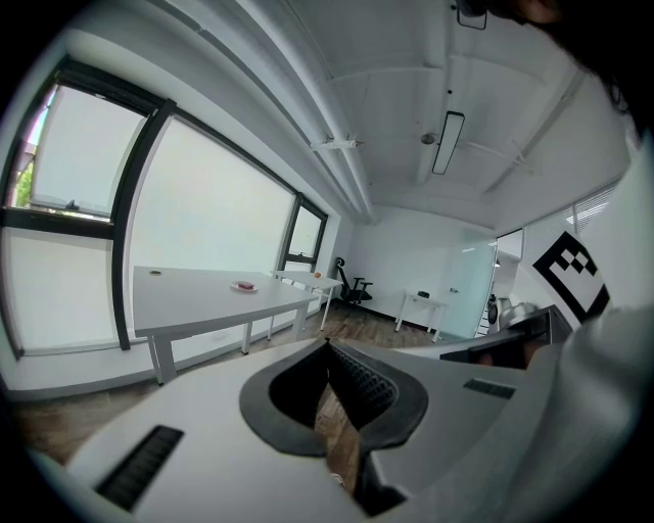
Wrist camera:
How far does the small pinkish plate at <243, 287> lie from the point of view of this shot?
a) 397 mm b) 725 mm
b) 725 mm
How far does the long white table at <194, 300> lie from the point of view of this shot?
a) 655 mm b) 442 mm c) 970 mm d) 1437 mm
b) 442 mm
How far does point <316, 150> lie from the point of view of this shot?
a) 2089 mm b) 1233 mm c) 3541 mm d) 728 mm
b) 1233 mm
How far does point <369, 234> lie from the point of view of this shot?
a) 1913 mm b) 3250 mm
b) 3250 mm
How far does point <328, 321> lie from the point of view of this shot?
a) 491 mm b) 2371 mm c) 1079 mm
b) 2371 mm
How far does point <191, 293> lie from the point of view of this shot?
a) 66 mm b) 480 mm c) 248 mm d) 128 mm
b) 480 mm
